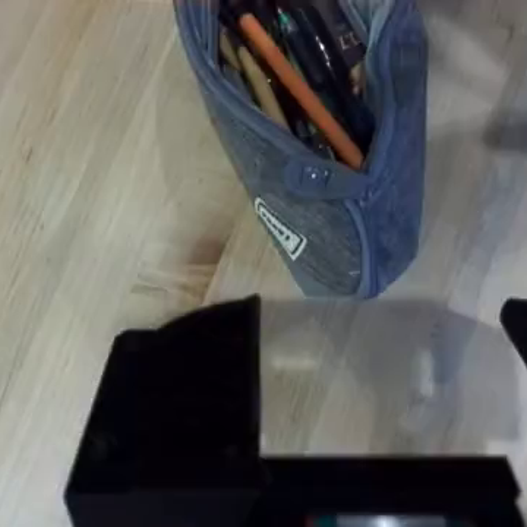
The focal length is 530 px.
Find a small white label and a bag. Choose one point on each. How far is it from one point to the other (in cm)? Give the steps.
Small white label: at (287, 236), depth: about 29.3 cm
Bag: at (340, 212), depth: about 25.1 cm
Offset in the image plane: about 2.4 cm
Depth offset = 29.3 - 25.1 = 4.2 cm
Straight-line distance = sqrt(offset in the image plane^2 + depth offset^2) = sqrt(2.4^2 + 4.2^2) = 4.8 cm
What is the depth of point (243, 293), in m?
0.331
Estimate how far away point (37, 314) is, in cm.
33.8
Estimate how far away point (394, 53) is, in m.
0.272
